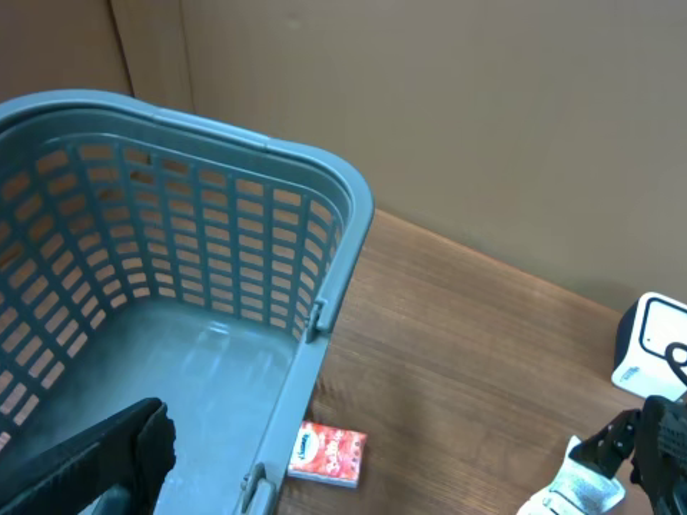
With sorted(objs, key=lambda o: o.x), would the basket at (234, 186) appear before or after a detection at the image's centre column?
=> before
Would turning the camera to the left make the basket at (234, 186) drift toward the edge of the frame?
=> no
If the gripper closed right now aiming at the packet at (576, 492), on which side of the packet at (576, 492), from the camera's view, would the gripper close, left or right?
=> left
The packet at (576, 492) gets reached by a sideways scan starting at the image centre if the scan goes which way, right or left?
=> right
